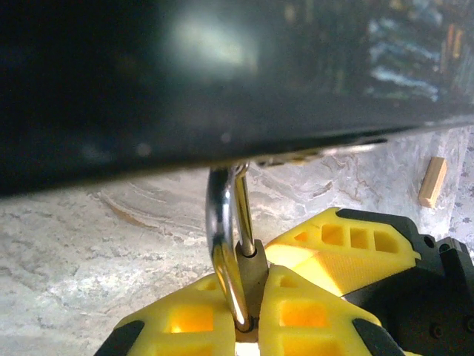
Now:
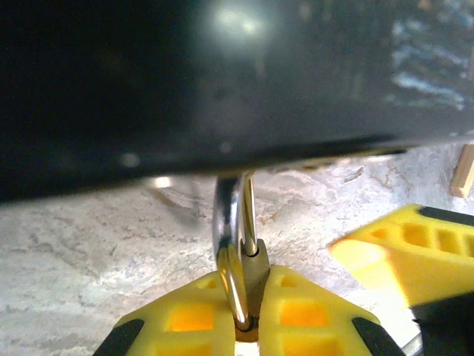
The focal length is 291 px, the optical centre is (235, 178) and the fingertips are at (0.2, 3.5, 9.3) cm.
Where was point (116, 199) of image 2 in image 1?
[78, 221]
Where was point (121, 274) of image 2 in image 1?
[83, 294]
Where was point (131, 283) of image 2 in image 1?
[94, 303]
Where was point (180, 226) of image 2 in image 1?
[145, 245]
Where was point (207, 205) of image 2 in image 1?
[173, 223]
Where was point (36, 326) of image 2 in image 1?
out of view
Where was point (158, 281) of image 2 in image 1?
[123, 300]
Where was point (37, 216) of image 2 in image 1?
out of view
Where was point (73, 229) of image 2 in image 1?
[33, 252]
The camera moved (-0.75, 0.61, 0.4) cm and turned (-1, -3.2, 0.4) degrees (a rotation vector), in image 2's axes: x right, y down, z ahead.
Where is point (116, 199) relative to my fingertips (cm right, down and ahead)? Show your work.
In image 1: (78, 221)
Lens distortion: small
Corrected for the turn = (78, 221) rotated by (1, 3.2, -0.4) degrees = (99, 216)
Parallax in x = 99 - 116 = -17 px
Pixels from centre = 99 - 235 = -136 px
Depth = (focal length * move right - pixels from centre * move ahead) / parallax = (291 * (-0.75) - (-136) * 0.4) / (-17) = (-218.25 - (-54.4)) / (-17) = -163.85 / (-17) = 9.6 cm
Right of the camera = (x - centre x) * depth / focal length = (116 - 235) * 9.6 / 291 = -3.9 cm
Down from the camera = (y - centre y) * depth / focal length = (199 - 178) * 9.6 / 291 = 0.7 cm
From the fingertips = (right, down, depth) - fingertips = (-3.9, 0.7, 9.6) - (0.2, 3.5, 9.3) = (-4.1, -2.8, 0.3) cm
Between the fingers? no
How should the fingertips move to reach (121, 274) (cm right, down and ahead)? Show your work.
In image 1: (83, 294)
Lens distortion: small
Corrected for the turn = (83, 294) rotated by (1, 3.2, -0.4) degrees = (105, 286)
Parallax in x = 105 - 121 = -16 px
Pixels from centre = 105 - 235 = -130 px
Depth = (focal length * move right - pixels from centre * move ahead) / parallax = (291 * (-0.75) - (-130) * 0.4) / (-16) = (-218.25 - (-52)) / (-16) = -166.25 / (-16) = 10.4 cm
Right of the camera = (x - centre x) * depth / focal length = (121 - 235) * 10.4 / 291 = -4.1 cm
Down from the camera = (y - centre y) * depth / focal length = (274 - 178) * 10.4 / 291 = 3.4 cm
From the fingertips = (right, down, depth) - fingertips = (-4.1, 3.4, 10.4) - (0.2, 3.5, 9.3) = (-4.3, -0.1, 1.1) cm
Between the fingers? maybe
